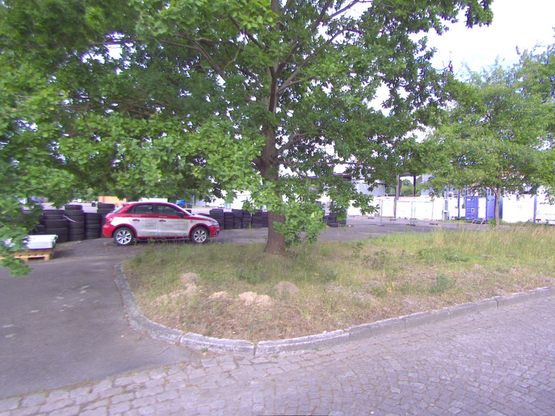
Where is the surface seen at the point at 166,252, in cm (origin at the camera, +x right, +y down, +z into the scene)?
(-277, 109, 876)

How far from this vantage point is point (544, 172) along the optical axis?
13767 mm

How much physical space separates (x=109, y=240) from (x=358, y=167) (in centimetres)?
845

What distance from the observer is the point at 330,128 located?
19.1 feet

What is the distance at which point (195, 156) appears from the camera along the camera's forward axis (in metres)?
4.02

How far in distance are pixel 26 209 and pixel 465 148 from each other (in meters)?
14.7

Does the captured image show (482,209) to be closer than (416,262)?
No

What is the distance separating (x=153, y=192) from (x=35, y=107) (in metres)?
1.41

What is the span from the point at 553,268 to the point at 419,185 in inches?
344

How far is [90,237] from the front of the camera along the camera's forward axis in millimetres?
13234

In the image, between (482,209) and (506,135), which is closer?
(506,135)

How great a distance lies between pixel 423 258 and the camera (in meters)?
7.94

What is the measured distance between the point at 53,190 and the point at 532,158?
638 inches

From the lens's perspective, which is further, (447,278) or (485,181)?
(485,181)

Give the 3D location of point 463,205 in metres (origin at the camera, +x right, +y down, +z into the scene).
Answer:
(20.91, -0.27, 37.09)

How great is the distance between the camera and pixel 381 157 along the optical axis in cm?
839

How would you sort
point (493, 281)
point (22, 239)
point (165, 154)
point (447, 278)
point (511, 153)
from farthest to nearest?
point (511, 153), point (493, 281), point (447, 278), point (165, 154), point (22, 239)

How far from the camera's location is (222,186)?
3.49 m

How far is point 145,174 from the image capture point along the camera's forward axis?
3.44 meters

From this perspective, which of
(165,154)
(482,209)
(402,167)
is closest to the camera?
(165,154)

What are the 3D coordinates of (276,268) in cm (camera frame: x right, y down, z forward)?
(-1, 108, 634)

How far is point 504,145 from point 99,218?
641 inches

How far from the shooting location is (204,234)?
495 inches
